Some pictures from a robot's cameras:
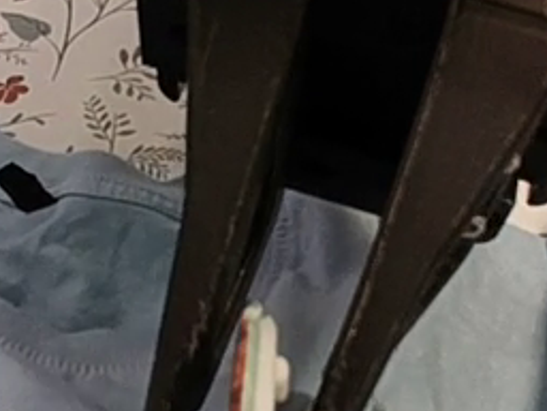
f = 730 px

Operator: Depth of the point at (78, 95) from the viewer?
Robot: Roughly 11.7 inches.
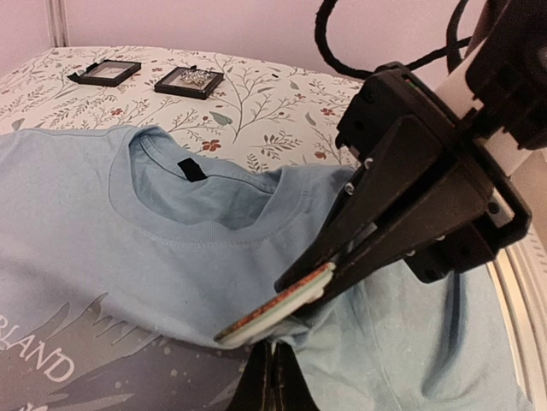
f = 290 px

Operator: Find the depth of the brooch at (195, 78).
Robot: Roughly 13.1 inches.
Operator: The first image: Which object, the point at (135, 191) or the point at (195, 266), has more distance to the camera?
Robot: The point at (135, 191).
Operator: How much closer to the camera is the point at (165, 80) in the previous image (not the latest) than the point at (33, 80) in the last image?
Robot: 6.1 inches.
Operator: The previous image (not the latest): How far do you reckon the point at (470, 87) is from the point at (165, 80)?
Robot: Roughly 3.2 inches.
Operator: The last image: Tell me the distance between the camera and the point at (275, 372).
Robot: Roughly 2.9 inches.
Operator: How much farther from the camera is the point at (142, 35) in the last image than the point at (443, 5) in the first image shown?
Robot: 14.2 inches.
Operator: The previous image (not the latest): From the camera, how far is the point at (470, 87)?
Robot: Roughly 4.4 inches.
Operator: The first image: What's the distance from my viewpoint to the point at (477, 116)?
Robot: Roughly 4.3 inches.
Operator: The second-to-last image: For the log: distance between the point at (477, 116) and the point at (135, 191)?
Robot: Roughly 6.4 inches.
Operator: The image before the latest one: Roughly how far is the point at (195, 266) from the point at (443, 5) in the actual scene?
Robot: Roughly 2.3 inches.
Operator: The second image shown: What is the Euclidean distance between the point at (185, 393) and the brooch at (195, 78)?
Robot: Roughly 13.1 inches.
